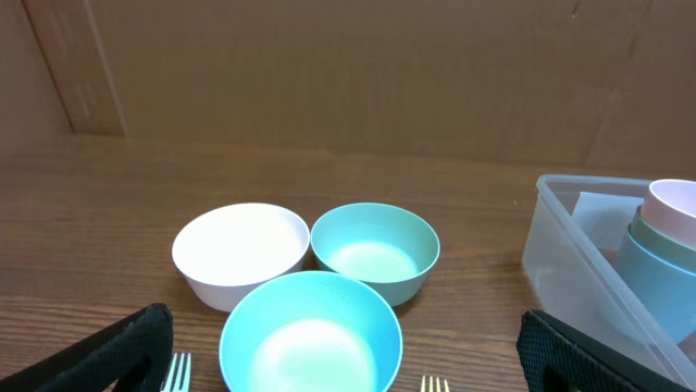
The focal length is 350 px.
Suppose the picture is reflected across a vertical line. Would the green cup @ <375, 244> then sit to the left or right of the pale pink cup @ <668, 210>? Answer in JSON.
Answer:
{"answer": "right"}
Coming at the pale pink cup @ <668, 210> from the side opposite the green cup @ <375, 244>: is that the right or left in the camera image? Answer in JSON.
Answer:
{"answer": "right"}
If the blue cup @ <660, 282> were moved to exactly where the green cup @ <375, 244> is, would it look bigger in the photo? Answer in JSON.
Answer:
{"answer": "no"}
